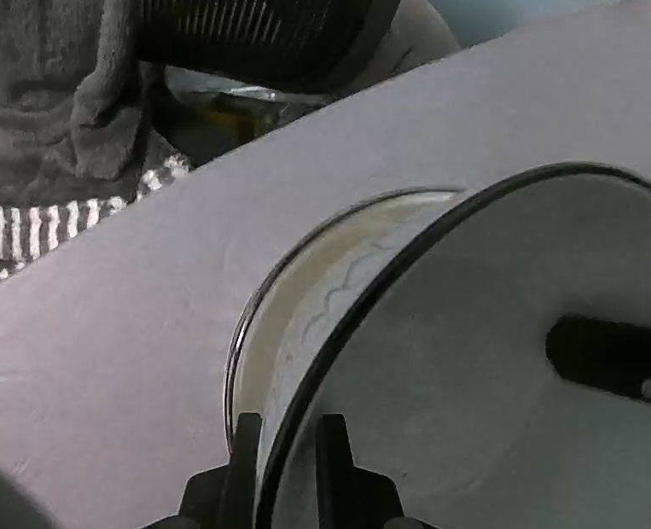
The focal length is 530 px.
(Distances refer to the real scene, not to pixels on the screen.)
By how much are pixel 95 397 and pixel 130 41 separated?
0.224 meters

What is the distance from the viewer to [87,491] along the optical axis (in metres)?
0.175

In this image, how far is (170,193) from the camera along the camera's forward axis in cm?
19.1

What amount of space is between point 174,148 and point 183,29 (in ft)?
0.356

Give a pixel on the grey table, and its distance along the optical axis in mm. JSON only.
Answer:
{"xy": [122, 316], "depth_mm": 183}

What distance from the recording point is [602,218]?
11.3 centimetres

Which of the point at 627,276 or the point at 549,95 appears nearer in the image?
the point at 627,276

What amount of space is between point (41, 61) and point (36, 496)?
26.9 cm

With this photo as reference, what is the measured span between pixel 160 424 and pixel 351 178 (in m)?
0.120

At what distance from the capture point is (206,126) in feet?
1.410

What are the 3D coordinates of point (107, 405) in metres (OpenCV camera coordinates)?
(-0.081, 0.052, 0.180)

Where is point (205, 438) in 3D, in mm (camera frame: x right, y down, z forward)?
(-45, 66, 187)

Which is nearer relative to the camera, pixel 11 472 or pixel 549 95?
pixel 11 472

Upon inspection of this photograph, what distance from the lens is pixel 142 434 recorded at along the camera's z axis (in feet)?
0.597

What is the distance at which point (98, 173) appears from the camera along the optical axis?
1.192ft

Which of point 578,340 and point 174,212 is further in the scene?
point 174,212

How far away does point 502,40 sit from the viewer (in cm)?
23.0

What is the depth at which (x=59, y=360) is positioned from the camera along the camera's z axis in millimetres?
176

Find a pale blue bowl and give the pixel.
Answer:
(497,368)
